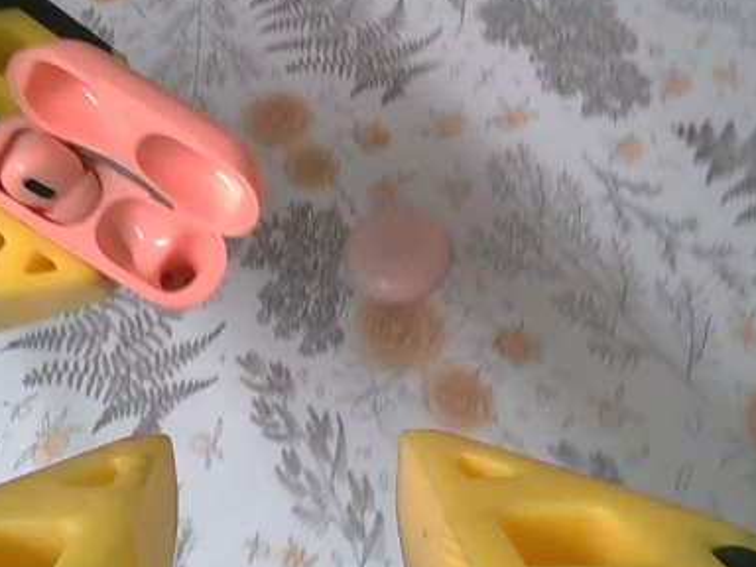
From the camera, how far is the charging case near (117, 176)? In centimetres, please.
=> In camera coordinates, the charging case near (117, 176) has a depth of 16.8 cm.
side-to-side offset of the charging case near (117, 176) from fingertips
In centimetres, please.
=> I need to move sideways to line up with the charging case near (117, 176), and the move is 3.6 cm to the left.
